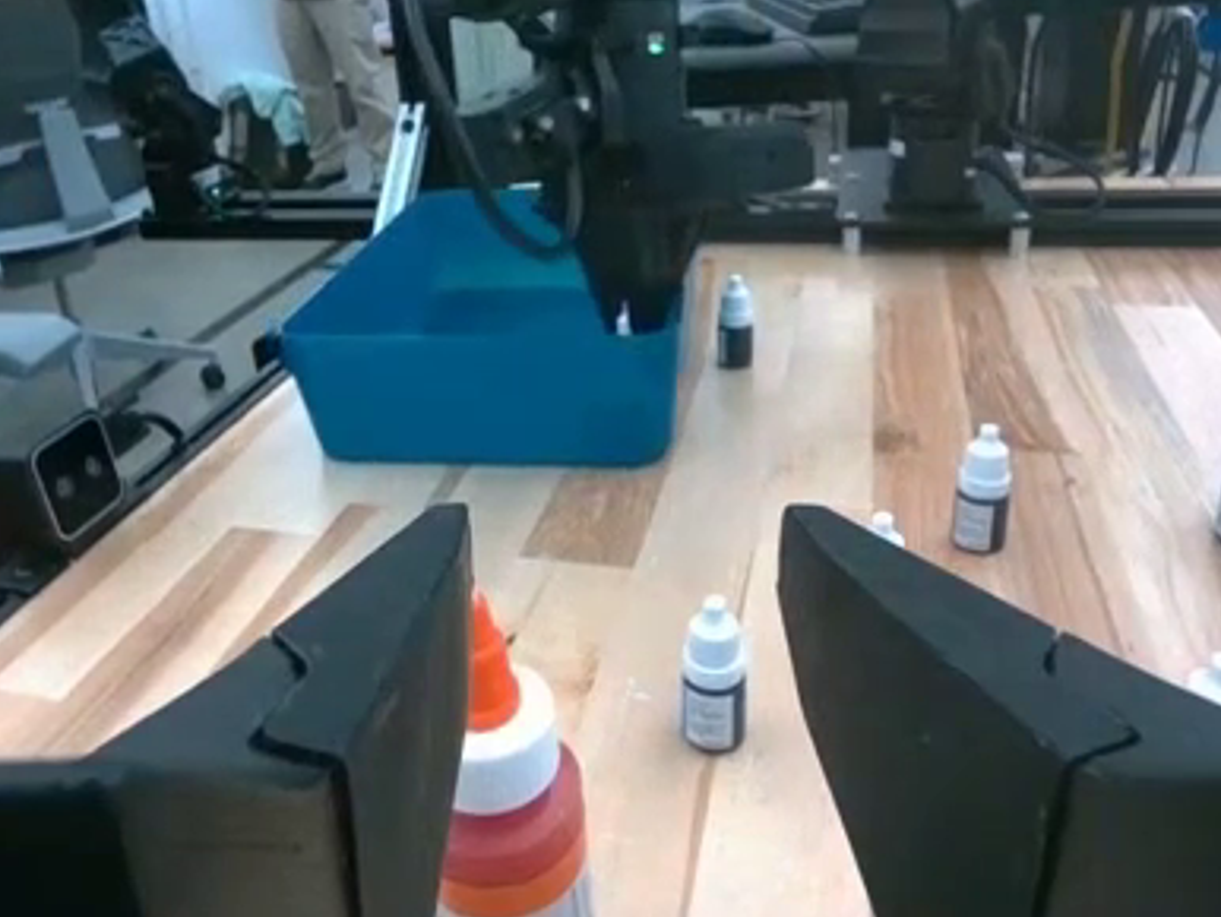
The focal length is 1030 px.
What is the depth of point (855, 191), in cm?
72.5
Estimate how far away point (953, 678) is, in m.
0.070
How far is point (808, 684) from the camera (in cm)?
9.7
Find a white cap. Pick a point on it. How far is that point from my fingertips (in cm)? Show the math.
Where the fingertips would meet: at (624, 540), depth ≈ 10.9 cm
White cap: at (710, 659), depth ≈ 30.0 cm
Ahead = object depth - fingertip depth = 30.0 - 10.9 = 19.1 cm
Right of the fingertips ≈ 4.4 cm
Down from the fingertips ≈ 6.7 cm
Distance = sqrt(ahead^2 + right^2 + down^2) = sqrt(19.1^2 + 4.4^2 + 6.7^2) = 20.7 cm
